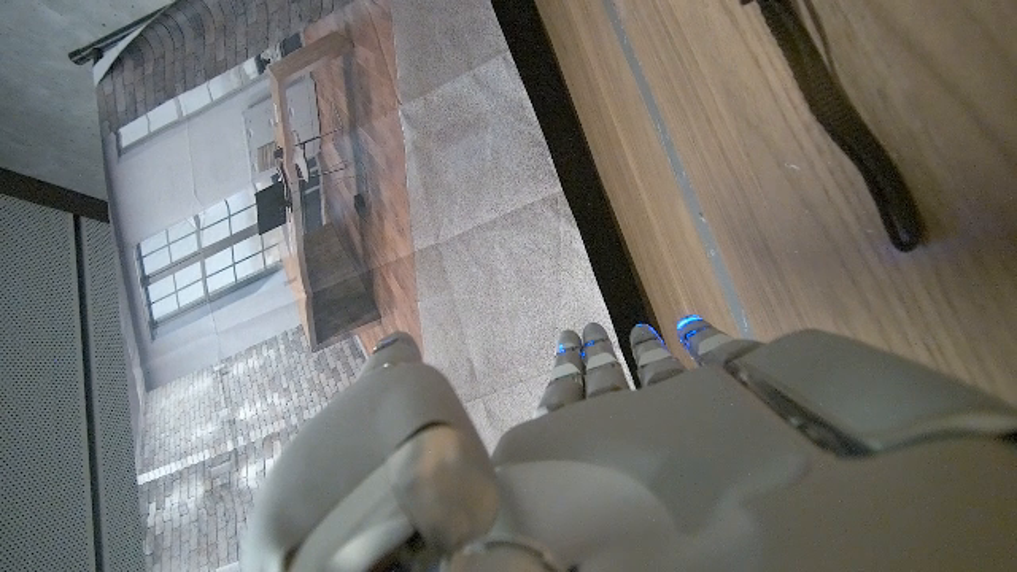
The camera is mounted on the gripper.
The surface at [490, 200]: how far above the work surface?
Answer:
6.4 inches
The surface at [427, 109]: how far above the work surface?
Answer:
8.6 inches
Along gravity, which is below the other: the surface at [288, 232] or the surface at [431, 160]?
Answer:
the surface at [431, 160]
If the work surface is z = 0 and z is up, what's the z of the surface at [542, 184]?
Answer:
3.3 inches
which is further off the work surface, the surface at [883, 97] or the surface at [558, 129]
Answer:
the surface at [558, 129]
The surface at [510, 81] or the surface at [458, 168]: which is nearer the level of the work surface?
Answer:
the surface at [510, 81]
